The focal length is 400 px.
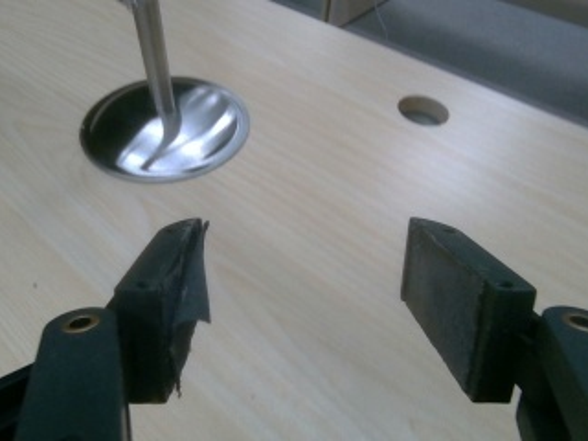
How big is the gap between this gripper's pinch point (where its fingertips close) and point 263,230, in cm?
17.8

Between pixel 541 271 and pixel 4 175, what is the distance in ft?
1.341

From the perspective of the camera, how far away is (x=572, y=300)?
272 millimetres

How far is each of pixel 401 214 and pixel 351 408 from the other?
0.482 ft

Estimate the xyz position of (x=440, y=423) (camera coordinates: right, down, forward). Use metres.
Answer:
(0.078, 0.110, 0.220)

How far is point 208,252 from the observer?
0.274m

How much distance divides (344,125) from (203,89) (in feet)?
0.454

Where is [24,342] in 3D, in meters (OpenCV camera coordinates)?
(-0.161, 0.073, 0.227)

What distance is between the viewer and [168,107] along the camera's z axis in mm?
343

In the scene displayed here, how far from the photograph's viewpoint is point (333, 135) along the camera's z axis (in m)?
0.356

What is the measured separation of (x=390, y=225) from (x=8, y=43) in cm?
45.2

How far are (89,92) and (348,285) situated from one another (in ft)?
1.005

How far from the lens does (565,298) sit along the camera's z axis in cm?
27.3

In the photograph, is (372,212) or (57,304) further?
(372,212)

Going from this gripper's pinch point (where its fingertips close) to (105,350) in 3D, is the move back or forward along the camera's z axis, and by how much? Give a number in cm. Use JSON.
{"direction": "back", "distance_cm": 5.6}

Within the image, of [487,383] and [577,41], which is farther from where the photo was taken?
[577,41]

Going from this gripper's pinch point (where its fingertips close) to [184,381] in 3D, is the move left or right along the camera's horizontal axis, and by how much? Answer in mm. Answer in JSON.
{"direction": "left", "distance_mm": 63}

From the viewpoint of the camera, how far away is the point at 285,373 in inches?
9.03

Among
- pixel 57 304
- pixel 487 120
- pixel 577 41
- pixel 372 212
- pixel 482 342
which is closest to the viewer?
pixel 482 342

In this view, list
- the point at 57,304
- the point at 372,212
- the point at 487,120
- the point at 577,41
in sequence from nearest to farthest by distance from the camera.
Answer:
the point at 57,304, the point at 372,212, the point at 487,120, the point at 577,41

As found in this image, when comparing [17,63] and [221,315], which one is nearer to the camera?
[221,315]

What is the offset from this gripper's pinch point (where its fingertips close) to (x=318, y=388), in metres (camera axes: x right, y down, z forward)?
(0.012, 0.088, 0.113)

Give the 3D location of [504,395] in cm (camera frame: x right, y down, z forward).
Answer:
(3.9, 3.2, 7.6)

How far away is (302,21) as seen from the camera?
0.477m

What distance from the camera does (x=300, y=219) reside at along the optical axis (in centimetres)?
29.7

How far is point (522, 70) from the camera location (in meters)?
1.789

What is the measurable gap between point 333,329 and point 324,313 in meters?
0.012
